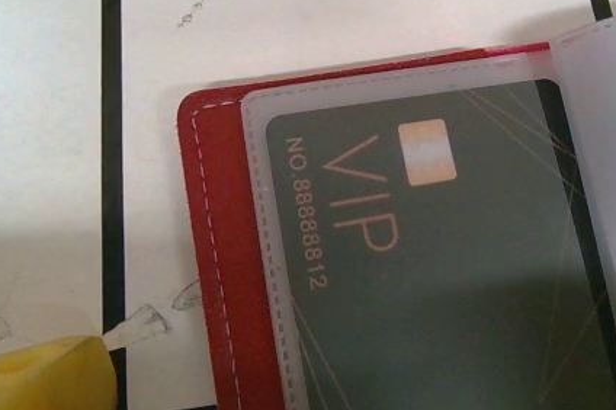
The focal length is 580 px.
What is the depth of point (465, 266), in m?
0.10
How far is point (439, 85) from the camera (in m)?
0.10
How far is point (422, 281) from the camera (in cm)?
9.4
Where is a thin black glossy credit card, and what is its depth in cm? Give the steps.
Position in the image: (461, 380)
Edges: (300, 335), (601, 286)
Size in the image = √((601 − 300)² + (335 − 286)²) = 305 px
Actual size ≈ 5.0 cm
Distance from the camera = focal length × actual size / size in the image = 580 × 5.0 / 305 = 9.5 cm
